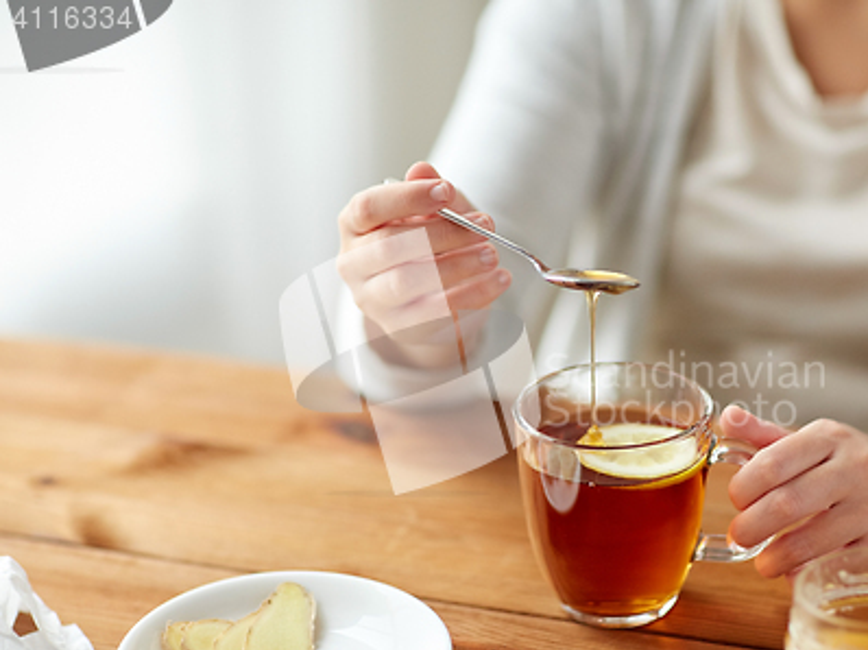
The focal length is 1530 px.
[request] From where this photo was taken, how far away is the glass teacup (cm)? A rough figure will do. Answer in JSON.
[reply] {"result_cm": 64}
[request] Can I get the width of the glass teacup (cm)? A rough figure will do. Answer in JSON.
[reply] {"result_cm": 11}
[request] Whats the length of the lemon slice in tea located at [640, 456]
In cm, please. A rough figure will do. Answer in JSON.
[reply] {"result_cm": 5}
